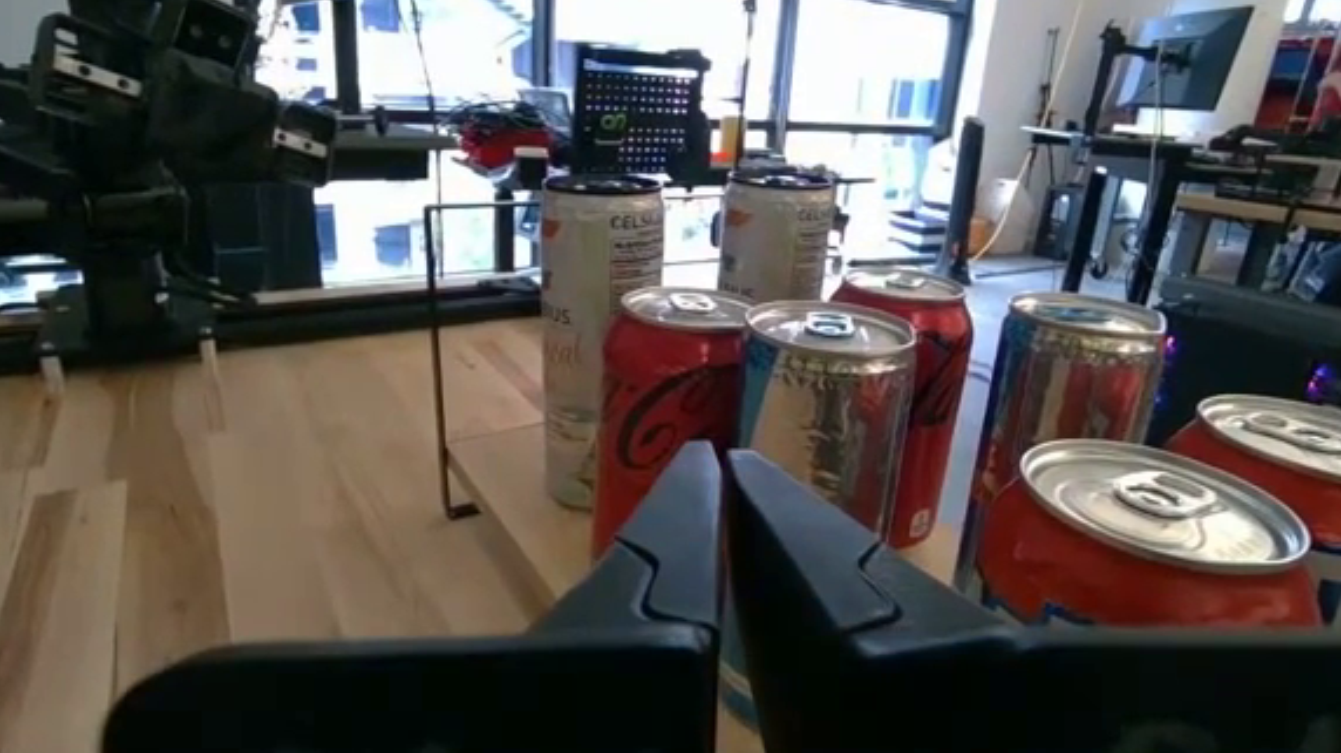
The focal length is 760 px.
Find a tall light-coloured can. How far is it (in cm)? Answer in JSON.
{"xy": [779, 205], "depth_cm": 37.4}
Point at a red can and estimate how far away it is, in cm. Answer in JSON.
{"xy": [1321, 453], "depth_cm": 19.0}
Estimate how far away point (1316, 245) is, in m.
2.600
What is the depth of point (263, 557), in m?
0.396
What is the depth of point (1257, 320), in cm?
226.2
